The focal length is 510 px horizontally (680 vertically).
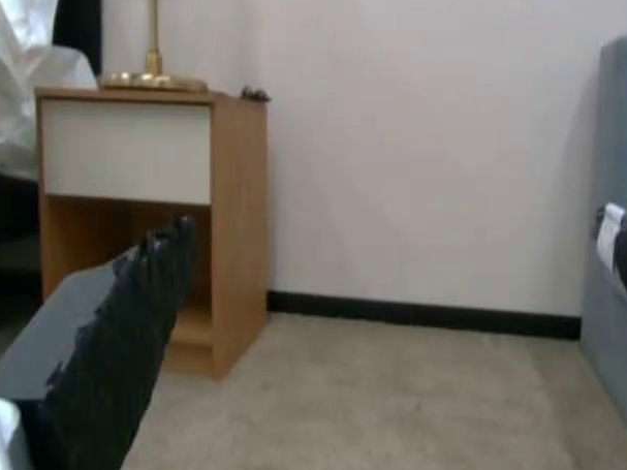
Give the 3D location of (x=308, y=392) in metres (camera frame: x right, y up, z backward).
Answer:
(-0.007, -0.236, -1.017)

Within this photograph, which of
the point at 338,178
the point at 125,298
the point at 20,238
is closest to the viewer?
the point at 125,298

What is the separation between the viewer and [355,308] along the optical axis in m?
1.374

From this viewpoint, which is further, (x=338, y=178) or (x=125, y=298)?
(x=338, y=178)

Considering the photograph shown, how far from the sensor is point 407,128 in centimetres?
130.3

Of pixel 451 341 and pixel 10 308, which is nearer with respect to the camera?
pixel 451 341

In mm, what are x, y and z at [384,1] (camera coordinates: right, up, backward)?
(188, 454, -1291)

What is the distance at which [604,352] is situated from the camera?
100.0cm

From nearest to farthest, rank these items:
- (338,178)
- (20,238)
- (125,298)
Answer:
(125,298) → (20,238) → (338,178)

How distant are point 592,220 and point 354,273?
610mm

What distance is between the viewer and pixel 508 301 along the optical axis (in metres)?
1.275

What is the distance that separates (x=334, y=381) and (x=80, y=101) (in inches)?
26.25

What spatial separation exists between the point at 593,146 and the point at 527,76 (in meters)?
0.209

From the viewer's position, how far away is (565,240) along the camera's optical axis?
4.030ft

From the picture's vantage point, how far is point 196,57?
56.22 inches

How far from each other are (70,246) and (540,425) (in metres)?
1.030

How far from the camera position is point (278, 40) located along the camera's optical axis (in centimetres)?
136.9

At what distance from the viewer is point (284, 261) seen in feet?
4.622

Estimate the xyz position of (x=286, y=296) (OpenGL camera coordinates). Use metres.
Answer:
(-0.069, -0.128, -1.411)

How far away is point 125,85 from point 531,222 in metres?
0.981

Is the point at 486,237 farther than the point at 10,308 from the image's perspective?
No

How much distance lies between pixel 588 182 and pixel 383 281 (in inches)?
21.84

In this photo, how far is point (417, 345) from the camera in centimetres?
122.6
